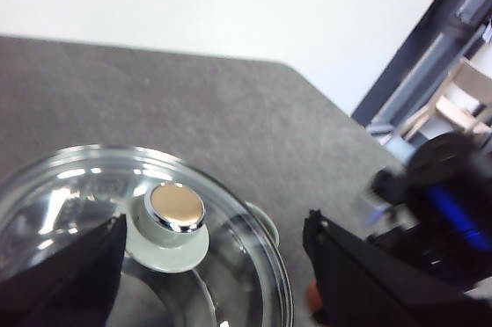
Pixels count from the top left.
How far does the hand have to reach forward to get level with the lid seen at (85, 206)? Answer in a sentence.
Along the tool axis, the lid seen at (85, 206) sits beyond the tool tip by 20.3 cm.
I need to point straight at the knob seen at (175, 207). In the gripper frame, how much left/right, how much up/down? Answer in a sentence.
In the gripper frame, pointing the fingers straight at the knob seen at (175, 207) calls for a shift of 2.9 cm to the left and 6.5 cm down.
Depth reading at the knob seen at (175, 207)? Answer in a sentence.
The knob seen at (175, 207) is at a depth of 27.5 cm.
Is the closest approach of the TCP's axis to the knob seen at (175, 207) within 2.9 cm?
No
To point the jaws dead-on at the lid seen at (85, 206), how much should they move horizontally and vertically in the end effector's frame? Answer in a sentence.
To center the lid seen at (85, 206) on the tool axis, the gripper moves 11.8 cm to the left and 10.6 cm down.
